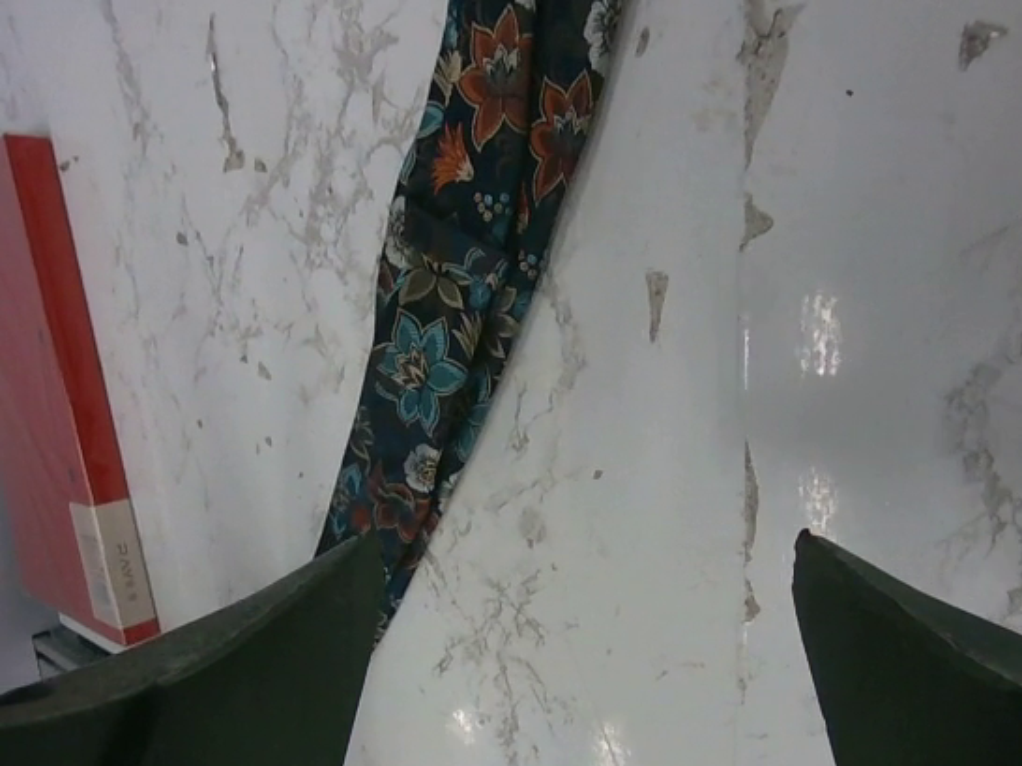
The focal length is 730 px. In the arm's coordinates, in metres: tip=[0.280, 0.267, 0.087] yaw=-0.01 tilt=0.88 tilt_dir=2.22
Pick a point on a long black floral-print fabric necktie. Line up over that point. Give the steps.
Long black floral-print fabric necktie: at (521, 64)
Where the gripper would land: (745, 478)
Gap right in the picture ~ -0.067 m
Gap up in the picture ~ 0.117 m
Picture right, in the arm's axes = (cos(yaw), sin(yaw)) = (cos(-0.01), sin(-0.01)) = (1.000, -0.010)
Picture up, in the arm's axes = (-sin(yaw), cos(yaw)) = (0.010, 1.000)
Move = gap right * picture right + gap up * picture up = -0.067 * (1.000, -0.010) + 0.117 * (0.010, 1.000) = (-0.066, 0.118) m
Goal = tip + move = (0.280, 0.267) + (-0.066, 0.118) = (0.214, 0.385) m
Length of the move = sqrt((-0.066)**2 + 0.118**2) = 0.135 m
Lined up before the move (within 0.02 m)? 0.135 >= 0.02, so no
